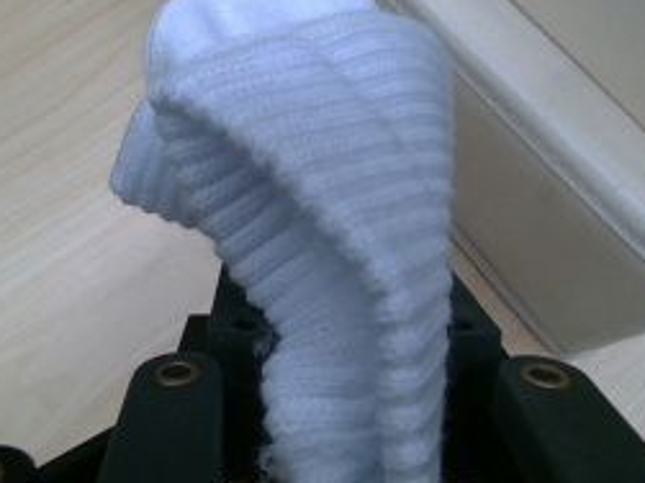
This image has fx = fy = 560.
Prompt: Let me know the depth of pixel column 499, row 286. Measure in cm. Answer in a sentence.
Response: Pixel column 499, row 286 appears at a camera distance of 25.6 centimeters.

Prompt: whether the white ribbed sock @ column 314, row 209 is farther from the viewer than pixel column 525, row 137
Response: no

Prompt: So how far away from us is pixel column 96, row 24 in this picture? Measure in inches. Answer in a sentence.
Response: The distance between the lens and pixel column 96, row 24 is 12.1 inches.

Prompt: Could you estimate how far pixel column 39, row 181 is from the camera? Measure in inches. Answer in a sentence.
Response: From where the picture was taken, pixel column 39, row 181 is about 10.9 inches away.

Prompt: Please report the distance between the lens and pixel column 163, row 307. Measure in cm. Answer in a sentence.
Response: Pixel column 163, row 307 appears at a camera distance of 25.7 centimeters.

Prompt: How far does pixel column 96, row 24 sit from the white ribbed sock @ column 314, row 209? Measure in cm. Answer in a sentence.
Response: The Euclidean distance from the white ribbed sock @ column 314, row 209 to pixel column 96, row 24 measures 29.1 centimeters.

